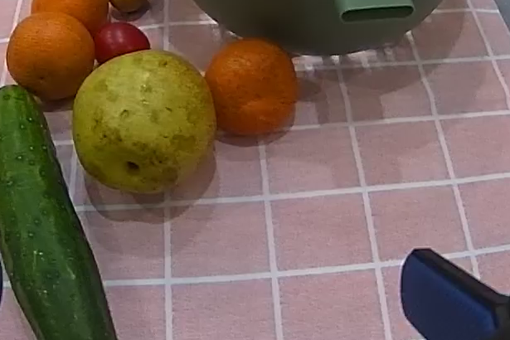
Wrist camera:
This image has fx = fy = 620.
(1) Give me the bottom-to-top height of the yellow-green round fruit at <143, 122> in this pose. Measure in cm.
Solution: 6.2 cm.
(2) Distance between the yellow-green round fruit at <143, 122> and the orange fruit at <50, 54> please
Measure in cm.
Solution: 8.0 cm.
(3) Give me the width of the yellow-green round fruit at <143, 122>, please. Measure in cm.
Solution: 6.2 cm.
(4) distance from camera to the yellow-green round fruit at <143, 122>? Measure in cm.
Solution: 25.1 cm.
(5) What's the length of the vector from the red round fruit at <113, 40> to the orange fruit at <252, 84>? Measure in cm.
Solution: 8.4 cm.
